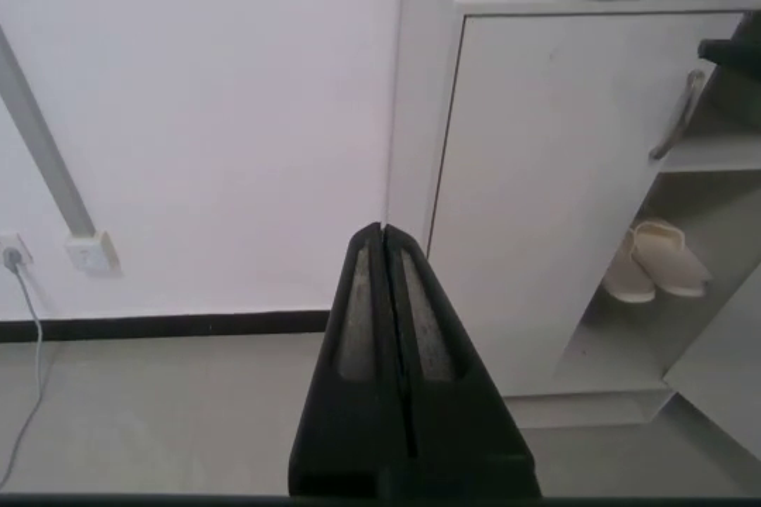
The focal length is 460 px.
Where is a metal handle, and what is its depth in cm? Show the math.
Position in the image: (687, 106)
Edge pixels: (659, 159), (702, 71)
Size in the image = sqrt((702 - 659)^2 + (159 - 71)^2) = 98 px
Physical size ≈ 10.2 cm
Depth = focal length * physical size / size in the image = 460 * 10.2 / 98 = 47.9 cm
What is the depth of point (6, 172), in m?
0.87
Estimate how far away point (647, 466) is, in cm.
100.2
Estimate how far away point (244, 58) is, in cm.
75.2
